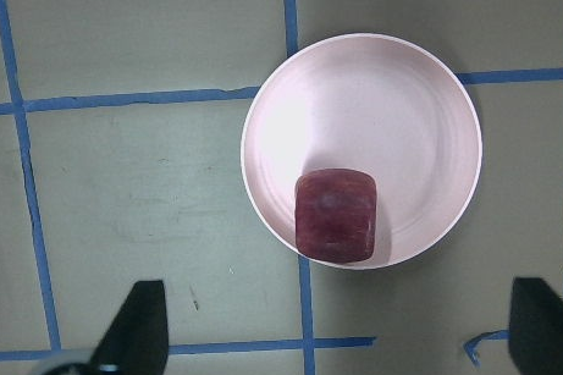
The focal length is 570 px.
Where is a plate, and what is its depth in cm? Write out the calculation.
Position in the image: (368, 104)
Edges: (278, 68), (444, 234)
Apparent size = sqrt((444 - 278)^2 + (234 - 68)^2) = 235 px
True size ≈ 19.6 cm
Depth = focal length * true size / apparent size = 570 * 19.6 / 235 = 47.5 cm
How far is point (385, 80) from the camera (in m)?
0.473
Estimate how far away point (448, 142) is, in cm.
48.1
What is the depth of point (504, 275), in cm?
51.6
